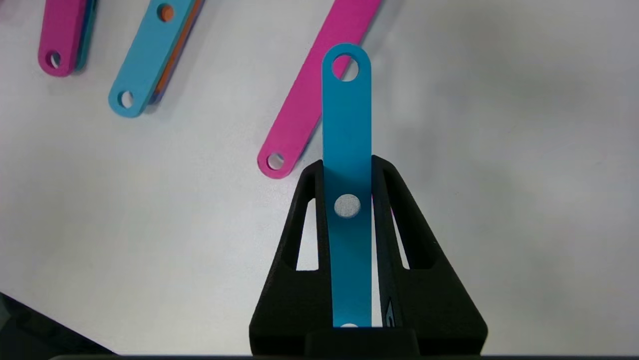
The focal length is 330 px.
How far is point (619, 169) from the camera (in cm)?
16.8
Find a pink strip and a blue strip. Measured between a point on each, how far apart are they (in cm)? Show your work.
Pink strip: at (63, 20), depth ≈ 17.4 cm
Blue strip: at (158, 33), depth ≈ 16.7 cm
Offset in the image plane ≈ 5.5 cm
Depth offset = 17.4 − 16.7 = 0.7 cm
Total distance = √(offset in the image plane² + depth offset²) = √(5.5² + 0.7²) = 5.5 cm
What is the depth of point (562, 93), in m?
0.165
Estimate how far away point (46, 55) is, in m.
0.176
